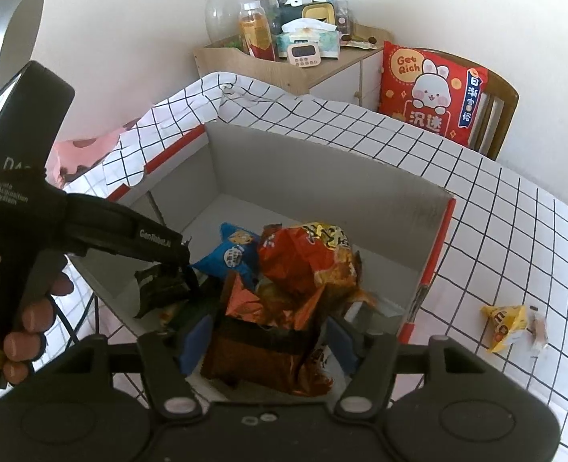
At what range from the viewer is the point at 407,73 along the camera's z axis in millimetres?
784

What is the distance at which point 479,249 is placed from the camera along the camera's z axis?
0.968 ft

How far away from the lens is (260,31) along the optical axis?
1.825 feet

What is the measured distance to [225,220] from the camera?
1.160 feet

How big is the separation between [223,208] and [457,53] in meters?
0.947

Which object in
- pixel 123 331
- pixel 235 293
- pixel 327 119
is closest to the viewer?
pixel 235 293

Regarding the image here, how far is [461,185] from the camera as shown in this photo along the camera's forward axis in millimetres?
368

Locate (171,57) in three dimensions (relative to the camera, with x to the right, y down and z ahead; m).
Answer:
(-0.273, -0.439, 0.617)

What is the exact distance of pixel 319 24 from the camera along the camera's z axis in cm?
63.4

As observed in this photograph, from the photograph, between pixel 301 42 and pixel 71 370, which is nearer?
pixel 71 370

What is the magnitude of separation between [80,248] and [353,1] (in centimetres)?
115.5

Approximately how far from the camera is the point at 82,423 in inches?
1.55

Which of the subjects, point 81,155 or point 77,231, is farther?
point 81,155

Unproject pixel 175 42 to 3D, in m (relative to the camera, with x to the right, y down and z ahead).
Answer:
(-0.263, -0.478, 0.601)

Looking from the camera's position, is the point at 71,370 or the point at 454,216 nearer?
the point at 71,370

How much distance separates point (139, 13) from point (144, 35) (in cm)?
6.2

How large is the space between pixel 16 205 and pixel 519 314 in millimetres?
345

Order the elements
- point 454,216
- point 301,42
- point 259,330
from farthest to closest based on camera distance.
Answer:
point 301,42, point 454,216, point 259,330

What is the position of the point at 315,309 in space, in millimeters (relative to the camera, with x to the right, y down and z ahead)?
(20, 49, 183)

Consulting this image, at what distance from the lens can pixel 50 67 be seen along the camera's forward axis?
39.2 cm

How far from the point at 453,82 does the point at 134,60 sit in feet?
2.884

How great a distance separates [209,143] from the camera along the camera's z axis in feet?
1.092

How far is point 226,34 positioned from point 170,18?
5.91 inches
